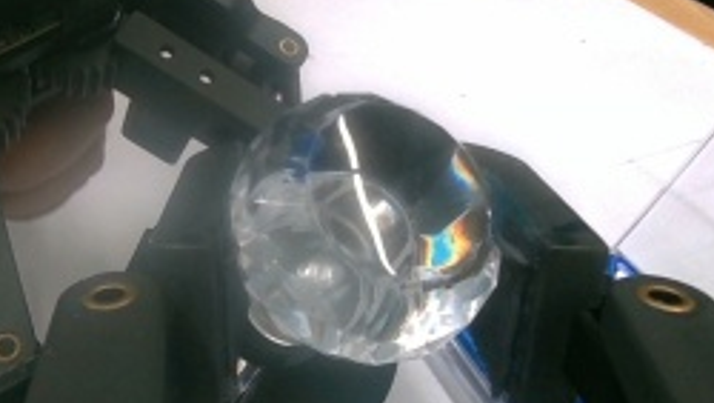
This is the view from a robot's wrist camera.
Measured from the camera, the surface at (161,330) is 0.063 meters away.
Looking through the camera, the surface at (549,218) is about 0.083 meters away.
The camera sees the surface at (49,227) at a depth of 0.257 meters.
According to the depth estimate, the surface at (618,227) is 0.297 meters from the camera.
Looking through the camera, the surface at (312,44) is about 0.395 meters away.
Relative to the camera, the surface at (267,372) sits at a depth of 0.096 meters.
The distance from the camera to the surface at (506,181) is 0.091 meters.
